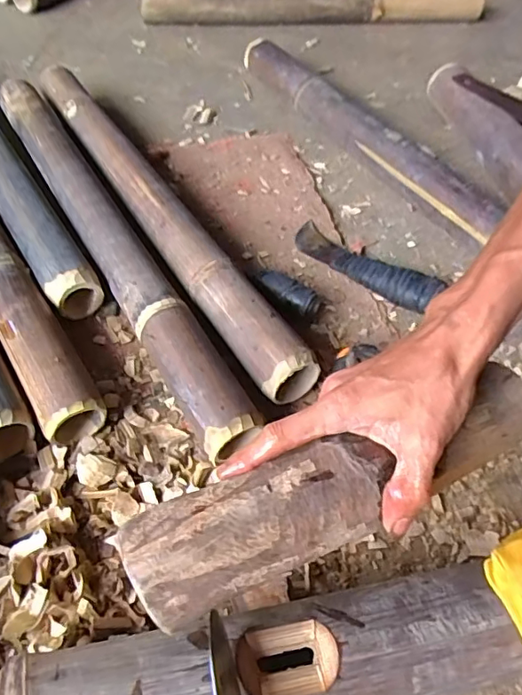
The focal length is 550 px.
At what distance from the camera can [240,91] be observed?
0.91 metres

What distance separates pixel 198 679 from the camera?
0.30 metres

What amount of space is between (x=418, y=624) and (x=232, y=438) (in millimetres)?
198

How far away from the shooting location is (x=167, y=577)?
27.6 centimetres

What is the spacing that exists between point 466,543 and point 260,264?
0.38 metres

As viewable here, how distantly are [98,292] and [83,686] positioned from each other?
38.5cm

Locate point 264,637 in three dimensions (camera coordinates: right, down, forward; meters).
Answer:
(0.001, 0.181, 0.327)

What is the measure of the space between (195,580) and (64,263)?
0.38m

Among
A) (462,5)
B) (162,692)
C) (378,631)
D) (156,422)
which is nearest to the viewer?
(162,692)

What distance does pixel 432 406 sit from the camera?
30.4 cm

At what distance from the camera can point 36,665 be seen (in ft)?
0.97

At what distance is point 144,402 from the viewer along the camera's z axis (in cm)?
53.1

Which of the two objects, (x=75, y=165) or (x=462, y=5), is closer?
(x=75, y=165)

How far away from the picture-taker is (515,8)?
1.10m

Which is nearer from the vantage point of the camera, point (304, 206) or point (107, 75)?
point (304, 206)

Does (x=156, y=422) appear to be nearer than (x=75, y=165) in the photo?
Yes

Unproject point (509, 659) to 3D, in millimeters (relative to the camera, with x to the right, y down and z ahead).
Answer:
(158, 202, 354)

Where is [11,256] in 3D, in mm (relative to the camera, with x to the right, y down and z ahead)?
(-267, -96, 569)

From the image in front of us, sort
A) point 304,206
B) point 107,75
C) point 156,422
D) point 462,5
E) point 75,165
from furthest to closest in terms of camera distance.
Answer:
point 462,5 → point 107,75 → point 304,206 → point 75,165 → point 156,422

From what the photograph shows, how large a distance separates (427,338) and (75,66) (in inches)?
34.54

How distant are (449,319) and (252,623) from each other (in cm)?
22.0

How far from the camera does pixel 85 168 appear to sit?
2.200 ft

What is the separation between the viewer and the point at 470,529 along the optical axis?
0.49 metres
